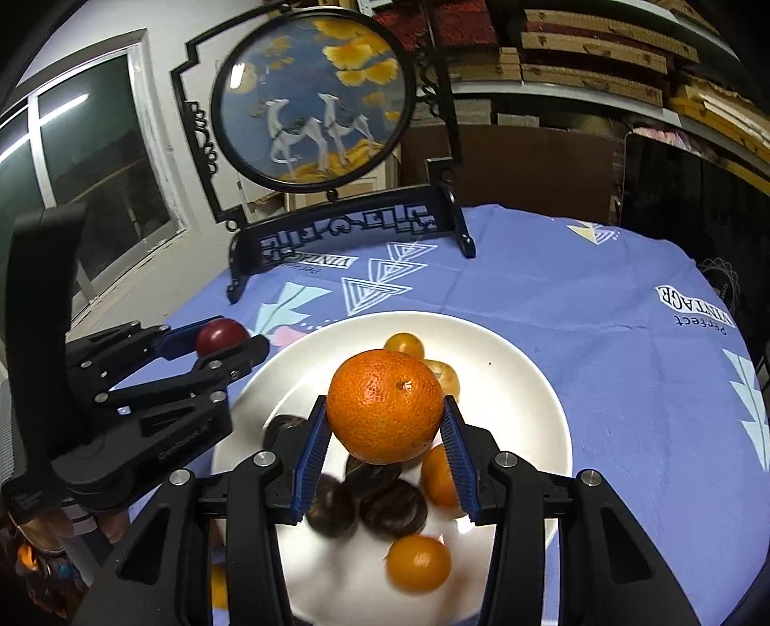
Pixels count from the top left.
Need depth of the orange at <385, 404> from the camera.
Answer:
approx. 9.6 cm
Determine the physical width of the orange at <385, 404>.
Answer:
approx. 4.4 cm
